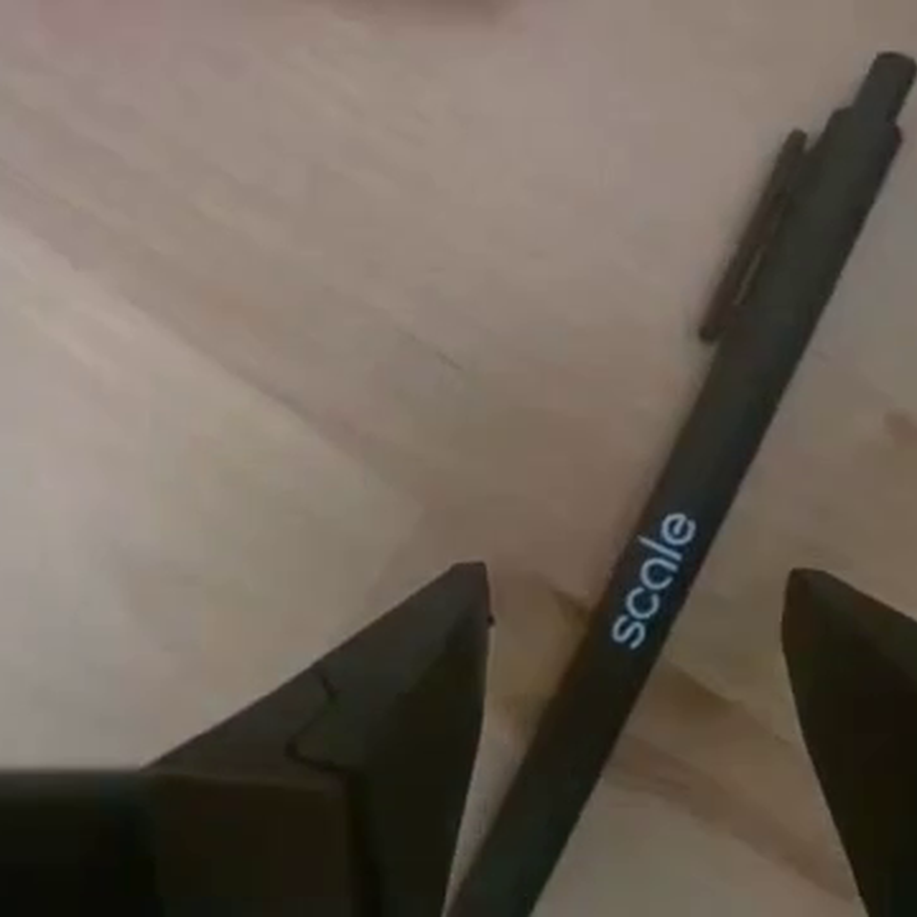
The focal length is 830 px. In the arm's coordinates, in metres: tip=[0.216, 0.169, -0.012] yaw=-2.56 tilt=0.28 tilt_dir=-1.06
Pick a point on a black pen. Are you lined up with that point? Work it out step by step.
Black pen: at (734, 411)
Going straight down, the gripper lands at: (643, 597)
Offset right in the image ≈ 0.011 m
Offset up in the image ≈ 0.025 m
Image right, in the arm's axes = (cos(yaw), sin(yaw)) = (cos(-2.56), sin(-2.56)) = (-0.836, -0.549)
Image up, in the arm's axes = (-sin(yaw), cos(yaw)) = (0.549, -0.836)
Move = offset right × image right + offset up × image up = 0.011 × (-0.836, -0.549) + 0.025 × (0.549, -0.836) = (0.005, -0.027) m
Target = tip + move = (0.216, 0.169) + (0.005, -0.027) = (0.221, 0.142) m
Length of the move = √(0.005² + (-0.027)²) = 0.027 m
Lined up (within 0.02 m)? 0.027 ≥ 0.02, so no
